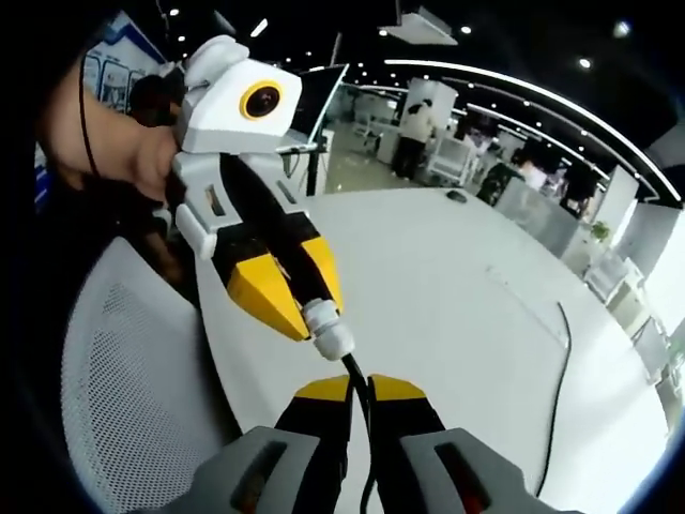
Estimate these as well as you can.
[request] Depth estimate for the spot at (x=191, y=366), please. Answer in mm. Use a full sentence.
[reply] The depth of the spot at (x=191, y=366) is 211 millimetres.
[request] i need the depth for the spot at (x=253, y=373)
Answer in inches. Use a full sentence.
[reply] In camera coordinates, the spot at (x=253, y=373) has a depth of 9.2 inches.
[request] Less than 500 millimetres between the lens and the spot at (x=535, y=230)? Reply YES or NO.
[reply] NO.
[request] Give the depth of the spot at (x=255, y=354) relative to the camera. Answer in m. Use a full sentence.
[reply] In camera coordinates, the spot at (x=255, y=354) has a depth of 0.253 metres.
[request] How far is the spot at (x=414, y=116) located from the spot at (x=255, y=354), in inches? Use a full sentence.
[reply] distance from the spot at (x=414, y=116) to the spot at (x=255, y=354) is roughly 140.4 inches
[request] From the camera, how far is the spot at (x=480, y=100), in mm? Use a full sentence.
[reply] The spot at (x=480, y=100) is at a depth of 3644 millimetres.
